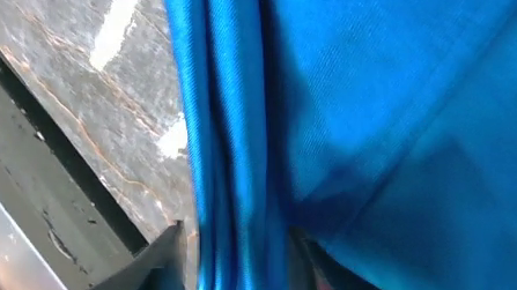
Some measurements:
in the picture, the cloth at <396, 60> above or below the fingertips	Above.
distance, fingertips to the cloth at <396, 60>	7.4 cm.
